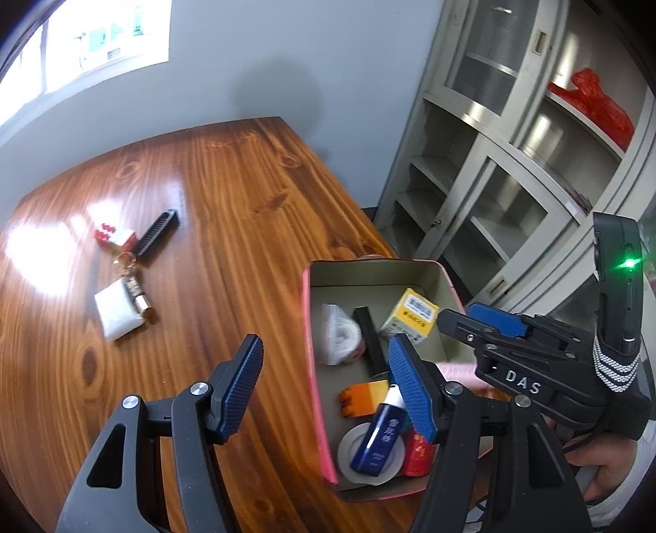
the black stick @ [369, 340] depth estimate - 26.7 centimeters
estimated depth of the white wrapped roll @ [338, 335] - 23.2 centimeters
closest between the spot at [196, 339] and the orange brick @ [361, 400] - the orange brick @ [361, 400]
which farther the white packet @ [117, 317] or the black comb @ [156, 231] - the black comb
the spot at [278, 77] z distance from camera - 60.8 centimeters
the pink tin box @ [330, 396] ↔ the yellow carton @ [410, 315] distance - 11.8 centimeters
d(the orange brick @ [361, 400], the blue bottle @ [381, 434]) - 4.0 centimeters
